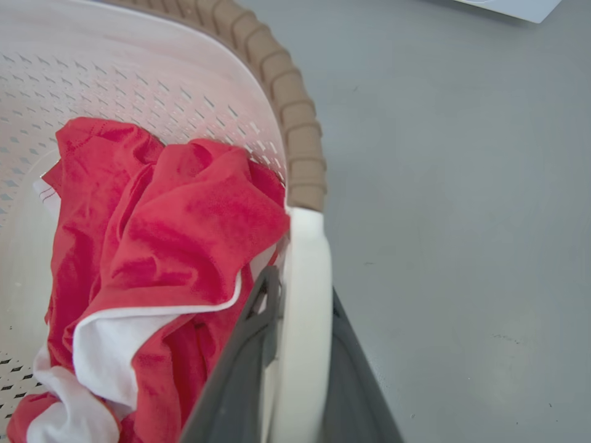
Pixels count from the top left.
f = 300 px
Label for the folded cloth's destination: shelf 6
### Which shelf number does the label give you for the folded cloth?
The label says the folded cloth should go on shelf 6.

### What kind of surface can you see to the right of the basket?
It is a smooth, plain grey surface with a few small scuff marks.

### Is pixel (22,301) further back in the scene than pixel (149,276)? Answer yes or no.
Yes.

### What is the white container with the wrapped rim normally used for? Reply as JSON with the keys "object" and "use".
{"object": "basket", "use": "holding laundry or other household items"}

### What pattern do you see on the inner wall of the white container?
Rows of small holes

